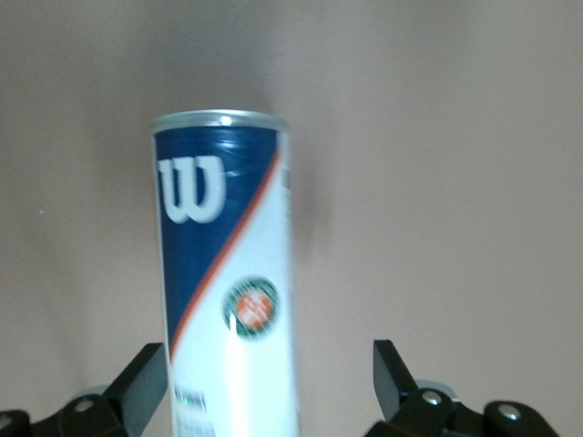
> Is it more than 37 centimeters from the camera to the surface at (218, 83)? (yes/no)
No
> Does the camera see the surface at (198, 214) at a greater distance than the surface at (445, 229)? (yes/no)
No
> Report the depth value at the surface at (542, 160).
26.6 centimeters
